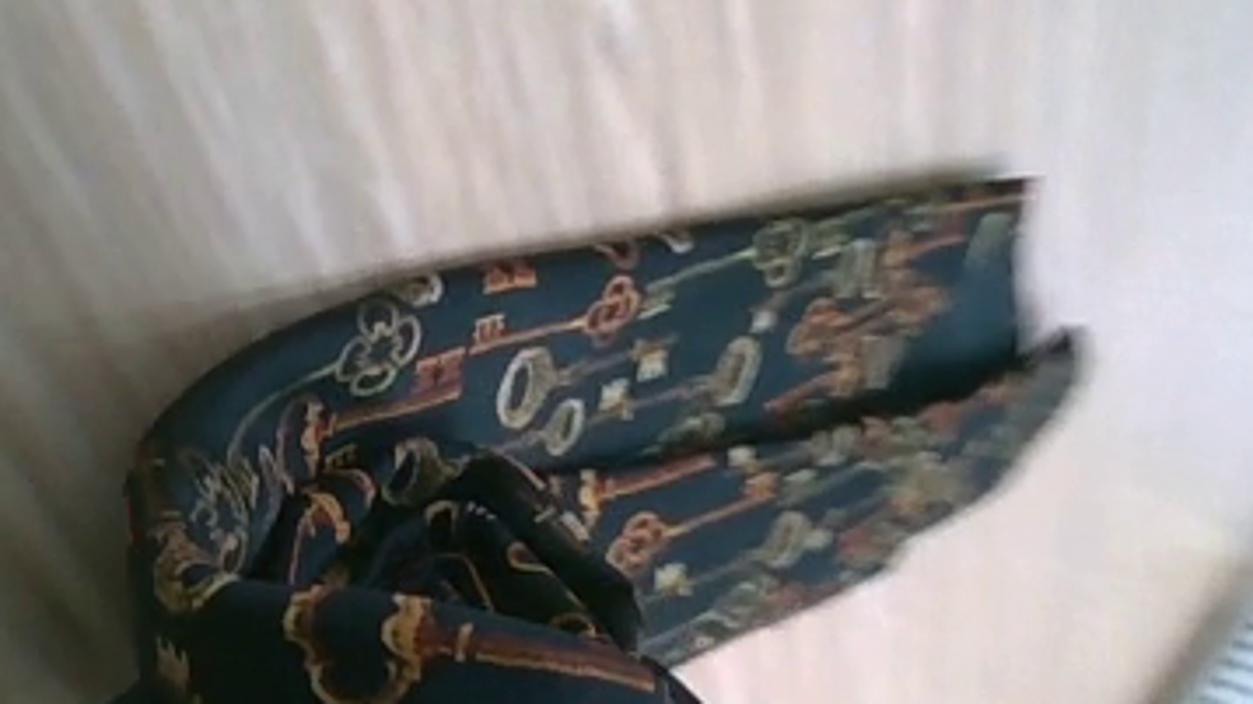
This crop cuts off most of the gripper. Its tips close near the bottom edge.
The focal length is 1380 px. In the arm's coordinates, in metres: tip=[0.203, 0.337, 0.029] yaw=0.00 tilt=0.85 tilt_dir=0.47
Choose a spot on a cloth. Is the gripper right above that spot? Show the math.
Cloth: pixel (439, 527)
Going straight down, the gripper lands at: (306, 622)
Error right in the image ≈ 0.006 m
Error up in the image ≈ 0.017 m
Image right, in the arm's axes = (cos(yaw), sin(yaw)) = (cos(0.00), sin(0.00)) = (1.000, 0.000)
Image up, in the arm's axes = (-sin(yaw), cos(yaw)) = (0.000, 1.000)
Move = error right * image right + error up * image up = 0.006 * (1.000, 0.000) + 0.017 * (0.000, 1.000) = (0.006, 0.017) m
Goal = tip + move = (0.203, 0.337) + (0.006, 0.017) = (0.209, 0.354) m
Distance to move = sqrt(0.006^2 + 0.017^2) = 0.018 m
Lined up (within 0.02 m)? 0.018 < 0.02, so yes
